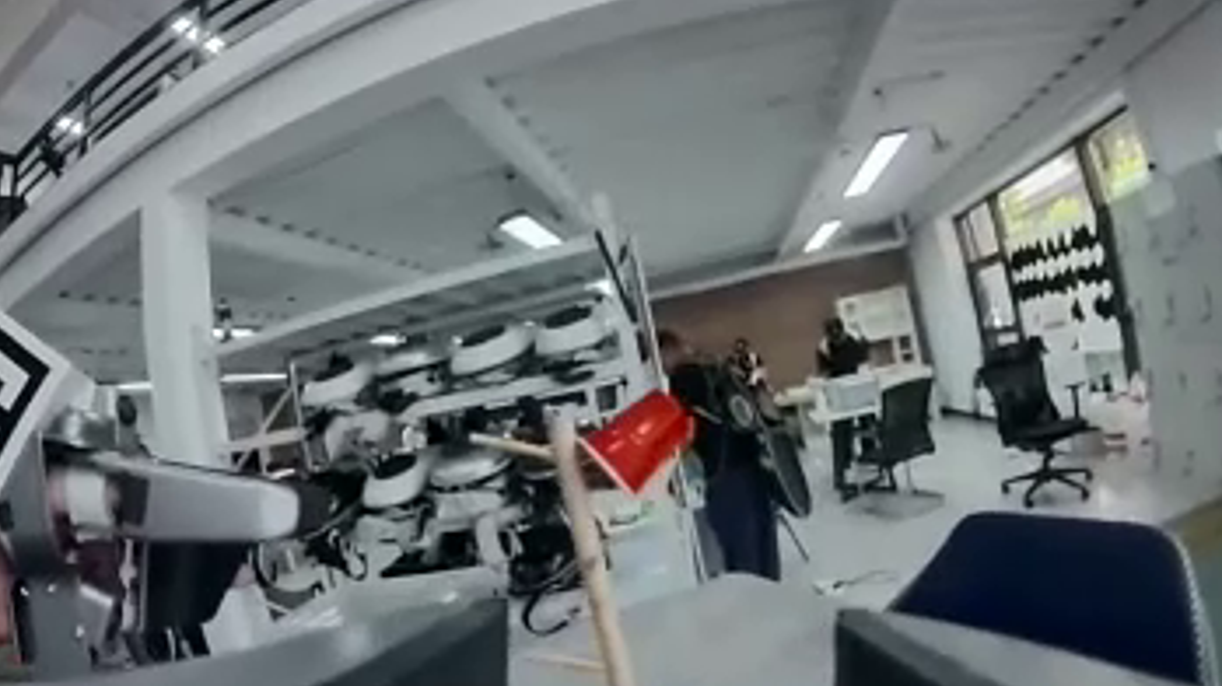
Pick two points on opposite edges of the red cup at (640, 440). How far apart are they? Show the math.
True span: about 8.2 cm
Edges: (603, 470), (683, 407)
Apparent span = sqrt((683 - 603)^2 + (470 - 407)^2) = 102 px
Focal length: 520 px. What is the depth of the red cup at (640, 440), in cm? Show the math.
Distance from the camera = focal length * true span / apparent span = 520 * 8.2 / 102 = 41.8 cm
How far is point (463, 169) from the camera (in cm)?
313.3
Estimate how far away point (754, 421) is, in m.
2.389
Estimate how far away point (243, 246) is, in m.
2.894
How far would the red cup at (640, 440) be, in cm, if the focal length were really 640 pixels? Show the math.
Distance from the camera = focal length * true span / apparent span = 640 * 8.2 / 102 = 51.5 cm
